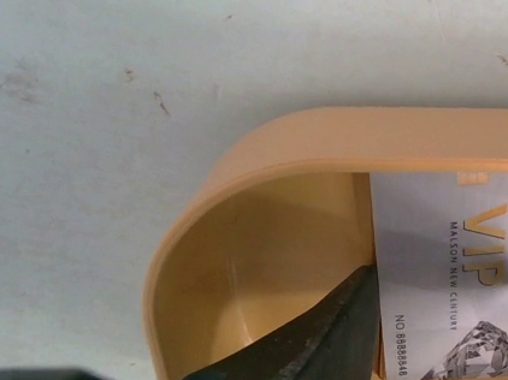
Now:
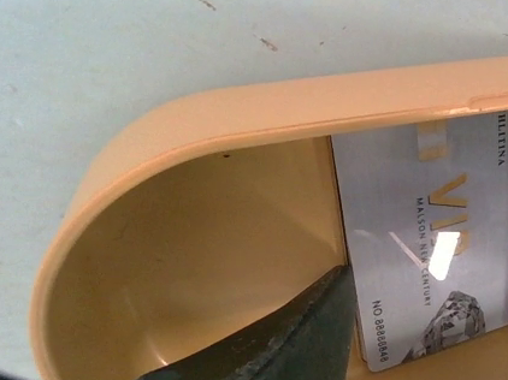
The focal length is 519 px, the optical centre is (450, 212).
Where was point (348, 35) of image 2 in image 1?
out of view
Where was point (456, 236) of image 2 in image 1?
moved
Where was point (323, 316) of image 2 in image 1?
on the gripper
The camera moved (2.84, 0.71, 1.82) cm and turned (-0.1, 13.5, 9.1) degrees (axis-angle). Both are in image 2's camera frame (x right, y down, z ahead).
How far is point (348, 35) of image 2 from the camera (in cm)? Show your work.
Match in image 1: out of view, so can't triangulate
Depth ≈ 12.8 cm
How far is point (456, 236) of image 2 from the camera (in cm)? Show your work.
Match in image 1: it moved, so can't triangulate
Depth ≈ 15.3 cm
